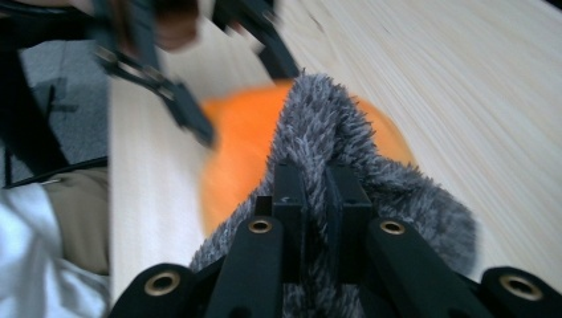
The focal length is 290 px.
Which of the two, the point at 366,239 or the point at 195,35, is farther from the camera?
the point at 195,35

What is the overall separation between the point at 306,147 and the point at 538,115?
332 mm

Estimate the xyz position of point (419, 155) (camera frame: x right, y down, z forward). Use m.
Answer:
(0.128, -0.003, 0.264)

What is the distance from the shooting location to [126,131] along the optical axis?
27.9 cm

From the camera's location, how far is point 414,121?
0.944 feet

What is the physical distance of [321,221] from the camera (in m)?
0.079

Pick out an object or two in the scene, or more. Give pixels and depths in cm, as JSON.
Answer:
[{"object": "plush", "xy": [235, 147], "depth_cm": 12.1}]

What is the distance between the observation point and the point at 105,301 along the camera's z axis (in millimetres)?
268

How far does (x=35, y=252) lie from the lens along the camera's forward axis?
25.9cm

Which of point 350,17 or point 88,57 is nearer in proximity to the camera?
point 350,17

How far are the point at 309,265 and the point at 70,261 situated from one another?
1.037 ft

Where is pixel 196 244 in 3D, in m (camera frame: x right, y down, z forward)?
(-0.064, 0.065, 0.218)

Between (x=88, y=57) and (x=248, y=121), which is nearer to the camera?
(x=248, y=121)

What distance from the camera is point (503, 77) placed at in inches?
12.81

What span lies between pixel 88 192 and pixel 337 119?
33.6 centimetres

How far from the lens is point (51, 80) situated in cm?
128.8

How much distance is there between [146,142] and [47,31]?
0.188m

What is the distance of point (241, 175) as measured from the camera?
114 millimetres
